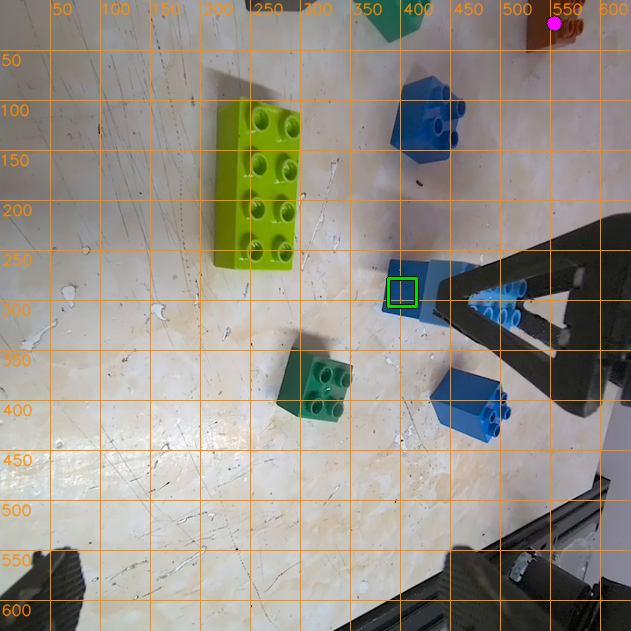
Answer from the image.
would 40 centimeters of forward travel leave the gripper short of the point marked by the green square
nope

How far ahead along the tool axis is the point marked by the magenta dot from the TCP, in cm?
about 27.9 centimeters

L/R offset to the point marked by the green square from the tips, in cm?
right: 8.9 centimeters

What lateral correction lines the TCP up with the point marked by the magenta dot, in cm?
right: 20.6 centimeters

